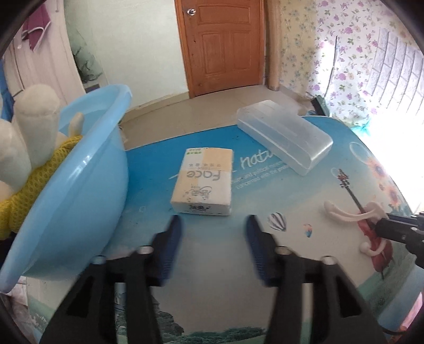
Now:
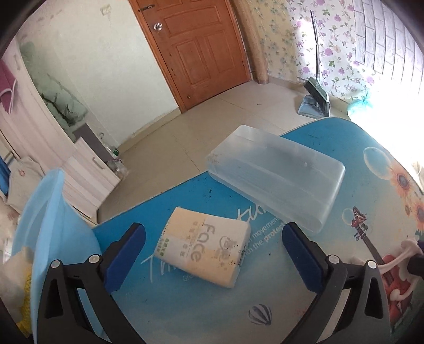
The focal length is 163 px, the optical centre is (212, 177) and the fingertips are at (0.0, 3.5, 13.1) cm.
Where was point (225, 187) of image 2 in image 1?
[248, 136]
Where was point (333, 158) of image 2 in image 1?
[325, 133]
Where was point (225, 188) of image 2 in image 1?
[248, 136]
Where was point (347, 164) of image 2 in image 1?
[336, 144]
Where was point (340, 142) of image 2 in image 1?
[332, 131]
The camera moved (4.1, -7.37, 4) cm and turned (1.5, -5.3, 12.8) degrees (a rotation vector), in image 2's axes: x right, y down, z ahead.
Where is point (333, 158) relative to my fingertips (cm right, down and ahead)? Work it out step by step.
In image 1: (325, 133)
Lens distortion: too large to triangulate
Depth by eye ≈ 13.7 cm
Right of the camera ≈ 12.7 cm
Down from the camera ≈ -2.0 cm
From the fingertips = (right, down, depth) - fingertips = (12.7, -2.0, 13.7) - (0.0, 3.5, 13.1) = (12.7, -5.5, 0.6) cm
Between the fingers? no
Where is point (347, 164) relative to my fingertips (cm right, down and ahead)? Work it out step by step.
In image 1: (336, 144)
Lens distortion: too large to triangulate
Depth by eye ≈ 13.6 cm
Right of the camera ≈ 15.0 cm
Down from the camera ≈ -1.4 cm
From the fingertips = (right, down, depth) - fingertips = (15.0, -1.4, 13.6) - (0.0, 3.5, 13.1) = (15.0, -4.9, 0.5) cm
Between the fingers? no
